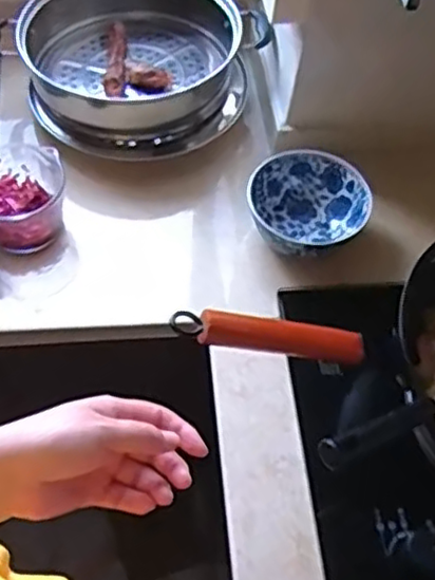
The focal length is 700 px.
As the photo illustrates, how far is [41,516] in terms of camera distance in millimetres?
437

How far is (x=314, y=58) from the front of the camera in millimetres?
839

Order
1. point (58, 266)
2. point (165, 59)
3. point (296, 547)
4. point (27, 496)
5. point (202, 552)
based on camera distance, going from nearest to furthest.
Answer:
point (27, 496)
point (296, 547)
point (58, 266)
point (165, 59)
point (202, 552)

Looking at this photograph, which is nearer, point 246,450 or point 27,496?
point 27,496

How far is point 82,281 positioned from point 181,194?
0.626 feet

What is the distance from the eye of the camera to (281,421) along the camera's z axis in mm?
750

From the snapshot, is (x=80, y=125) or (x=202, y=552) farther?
(x=202, y=552)

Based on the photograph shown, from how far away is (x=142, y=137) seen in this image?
0.94 m

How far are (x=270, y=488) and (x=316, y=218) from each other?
1.156ft

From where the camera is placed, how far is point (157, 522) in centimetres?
135.6

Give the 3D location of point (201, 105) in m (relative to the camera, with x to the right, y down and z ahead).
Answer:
(-0.022, -0.241, 0.934)

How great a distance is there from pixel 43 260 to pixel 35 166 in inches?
4.63

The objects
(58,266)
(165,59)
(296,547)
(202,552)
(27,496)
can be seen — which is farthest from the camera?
(202,552)

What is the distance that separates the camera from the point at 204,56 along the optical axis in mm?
1021

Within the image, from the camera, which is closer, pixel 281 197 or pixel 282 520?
pixel 282 520

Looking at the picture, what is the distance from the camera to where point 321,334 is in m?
0.62

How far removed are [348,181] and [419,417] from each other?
1.206 ft

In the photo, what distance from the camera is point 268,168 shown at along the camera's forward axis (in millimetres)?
871

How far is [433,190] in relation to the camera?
102.3 centimetres

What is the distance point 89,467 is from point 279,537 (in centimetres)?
31.3

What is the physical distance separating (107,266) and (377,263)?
0.42 meters

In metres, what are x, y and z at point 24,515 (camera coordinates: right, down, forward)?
(-0.121, 0.141, 0.429)

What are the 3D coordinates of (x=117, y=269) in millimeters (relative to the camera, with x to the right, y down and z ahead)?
(-159, -31, 1111)
